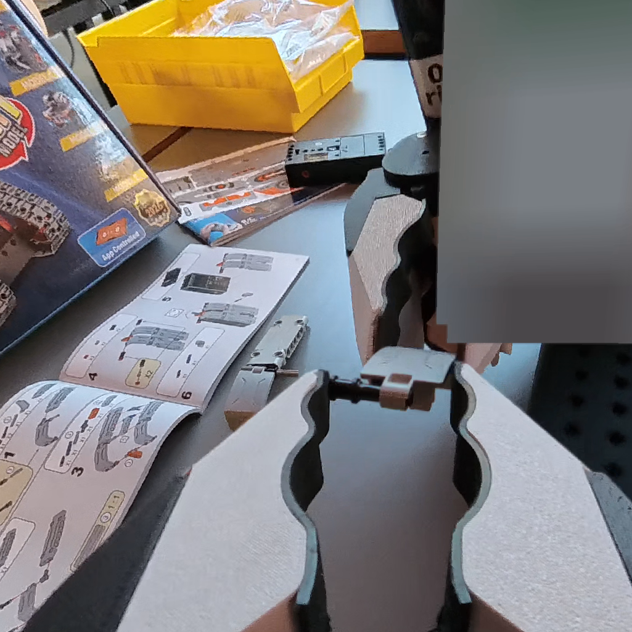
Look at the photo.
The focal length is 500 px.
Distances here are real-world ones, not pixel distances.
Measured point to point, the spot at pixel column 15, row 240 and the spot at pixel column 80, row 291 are 2 inches apart.
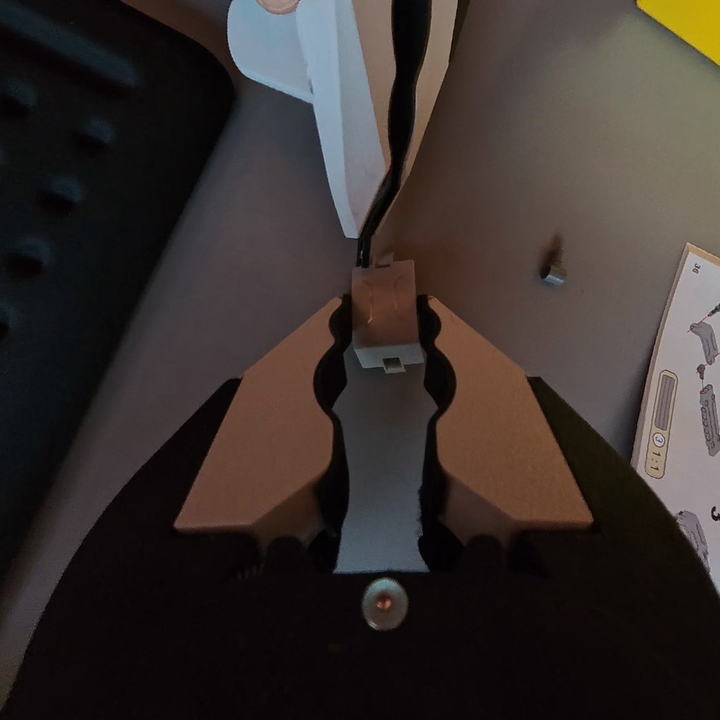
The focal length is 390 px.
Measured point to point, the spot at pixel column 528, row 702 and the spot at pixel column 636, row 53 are 9 inches apart.
